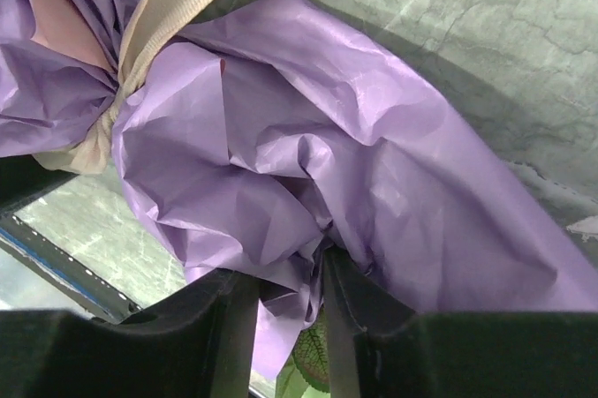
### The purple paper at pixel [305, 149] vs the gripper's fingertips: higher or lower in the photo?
higher

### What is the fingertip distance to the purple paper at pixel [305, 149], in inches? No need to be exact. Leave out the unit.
2

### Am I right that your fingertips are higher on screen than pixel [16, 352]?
yes

